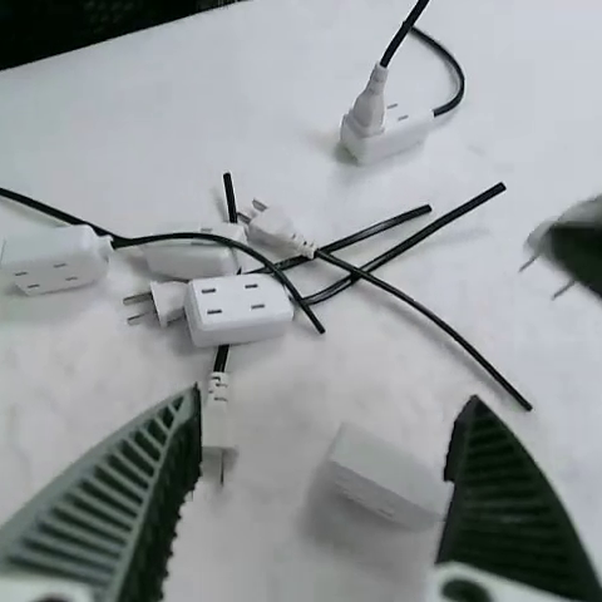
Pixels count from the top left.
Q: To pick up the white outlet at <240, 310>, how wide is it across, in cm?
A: About 3.3cm.
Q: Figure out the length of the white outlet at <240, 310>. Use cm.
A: About 5.1cm.
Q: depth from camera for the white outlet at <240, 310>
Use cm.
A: About 26.4cm.
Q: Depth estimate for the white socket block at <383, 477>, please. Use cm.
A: About 21.9cm.
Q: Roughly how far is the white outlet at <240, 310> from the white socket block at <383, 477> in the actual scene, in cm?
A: About 9.5cm.
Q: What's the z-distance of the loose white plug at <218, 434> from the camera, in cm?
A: About 25.2cm.
